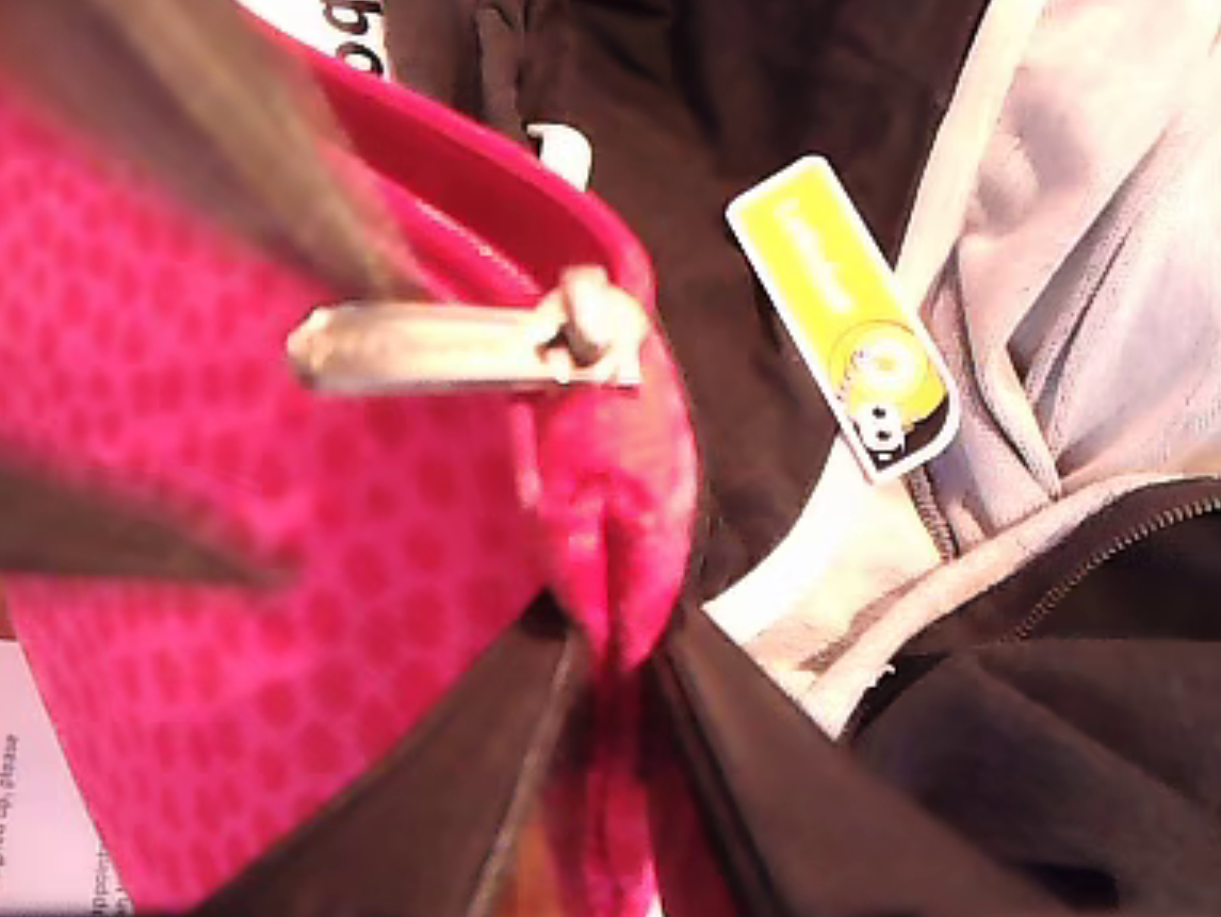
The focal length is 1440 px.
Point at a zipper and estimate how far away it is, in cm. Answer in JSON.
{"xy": [580, 337], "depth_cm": 11.8}
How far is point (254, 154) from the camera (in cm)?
11.8
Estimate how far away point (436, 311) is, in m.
0.121
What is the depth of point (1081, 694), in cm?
36.8
